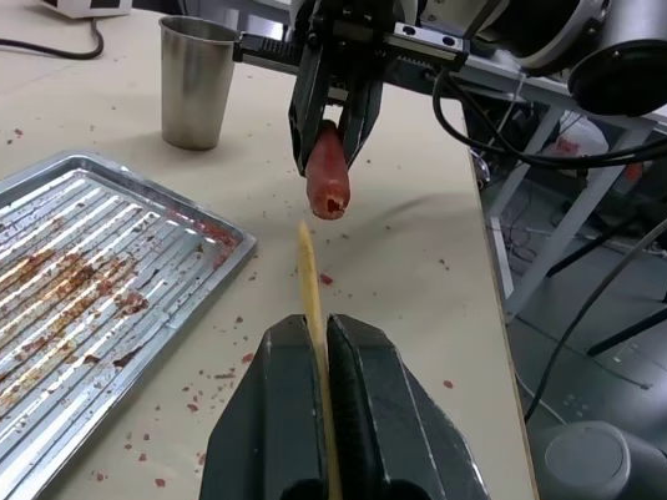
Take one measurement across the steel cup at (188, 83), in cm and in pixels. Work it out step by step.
Actual span ≈ 5.2 cm
Opposite edges: (161, 83), (230, 83)
Span in the image = 230 - 161 = 69 px
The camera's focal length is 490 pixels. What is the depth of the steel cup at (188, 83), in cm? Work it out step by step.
Depth = focal length · actual span / span in the image = 490 · 5.2 / 69 = 36.9 cm
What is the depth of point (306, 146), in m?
0.22
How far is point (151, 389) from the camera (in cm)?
20.3
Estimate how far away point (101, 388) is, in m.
0.20
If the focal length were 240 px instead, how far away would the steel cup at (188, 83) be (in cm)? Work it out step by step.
Depth = focal length · actual span / span in the image = 240 · 5.2 / 69 = 18.1 cm
